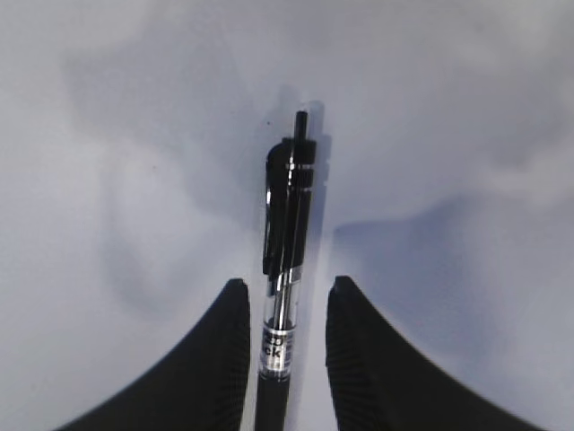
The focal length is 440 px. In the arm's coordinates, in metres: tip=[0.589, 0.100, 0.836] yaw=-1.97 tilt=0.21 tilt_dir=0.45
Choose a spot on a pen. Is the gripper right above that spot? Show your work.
Pen: at (287, 268)
Spot straight below the gripper: (294, 254)
Gap right in the picture ≈ -0.003 m
Gap up in the picture ≈ -0.006 m
Picture right, in the arm's axes = (cos(yaw), sin(yaw)) = (cos(-1.97), sin(-1.97)) = (-0.389, -0.921)
Picture up, in the arm's axes = (-sin(yaw), cos(yaw)) = (0.921, -0.389)
Move = gap right × picture right + gap up × picture up = -0.003 × (-0.389, -0.921) + (-0.006) × (0.921, -0.389) = (-0.004, 0.005) m
Target = tip + move = (0.589, 0.100) + (-0.004, 0.005) = (0.585, 0.105) m
Length of the move = √((-0.004)² + 0.005²) = 0.006 m
Lined up (within 0.02 m)? 0.006 < 0.02, so yes
